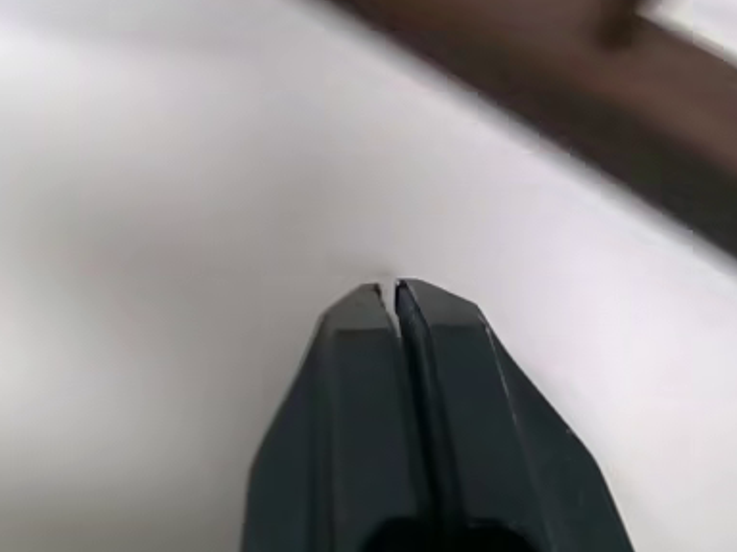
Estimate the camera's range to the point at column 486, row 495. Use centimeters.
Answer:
approximately 6.4 centimeters
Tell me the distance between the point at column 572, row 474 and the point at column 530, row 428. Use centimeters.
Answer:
approximately 0.5 centimeters
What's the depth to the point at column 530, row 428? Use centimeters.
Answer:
approximately 7.1 centimeters
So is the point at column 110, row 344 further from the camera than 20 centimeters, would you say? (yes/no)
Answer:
no
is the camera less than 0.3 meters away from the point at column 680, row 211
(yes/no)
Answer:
yes
